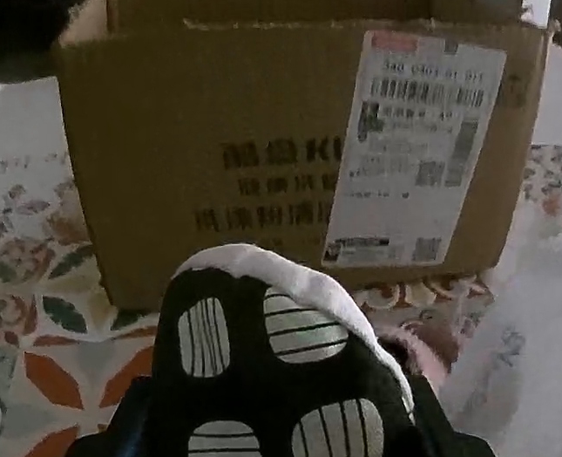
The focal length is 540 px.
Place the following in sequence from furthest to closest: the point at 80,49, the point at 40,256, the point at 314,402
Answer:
the point at 40,256 → the point at 80,49 → the point at 314,402

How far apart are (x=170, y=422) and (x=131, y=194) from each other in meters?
0.162

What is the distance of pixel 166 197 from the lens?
246 mm

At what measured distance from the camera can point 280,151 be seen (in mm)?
241

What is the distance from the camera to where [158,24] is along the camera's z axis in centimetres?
33.0

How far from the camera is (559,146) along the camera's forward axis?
477 millimetres

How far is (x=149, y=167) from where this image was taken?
0.235 m

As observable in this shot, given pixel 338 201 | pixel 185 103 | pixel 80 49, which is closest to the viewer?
pixel 80 49

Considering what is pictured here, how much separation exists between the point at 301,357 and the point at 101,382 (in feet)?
0.603

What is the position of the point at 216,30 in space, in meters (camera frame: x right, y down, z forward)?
(-0.026, -0.080, 0.206)

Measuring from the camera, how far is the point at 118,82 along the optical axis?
0.211 metres

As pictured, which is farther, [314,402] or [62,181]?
[62,181]

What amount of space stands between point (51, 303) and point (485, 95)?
10.38 inches

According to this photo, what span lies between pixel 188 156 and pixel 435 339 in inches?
5.17

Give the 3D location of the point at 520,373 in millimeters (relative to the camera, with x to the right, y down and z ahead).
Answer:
(77, 46, 156)

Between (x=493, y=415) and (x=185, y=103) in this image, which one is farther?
(x=185, y=103)

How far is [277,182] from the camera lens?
0.251 meters

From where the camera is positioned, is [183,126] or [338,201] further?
[338,201]

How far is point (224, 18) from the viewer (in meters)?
0.336

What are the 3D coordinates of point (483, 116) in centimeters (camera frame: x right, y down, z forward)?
(10.0, -5.6, 24.9)

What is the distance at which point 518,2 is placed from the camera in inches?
104.05

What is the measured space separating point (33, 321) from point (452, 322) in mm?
237

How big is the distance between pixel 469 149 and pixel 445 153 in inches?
0.53
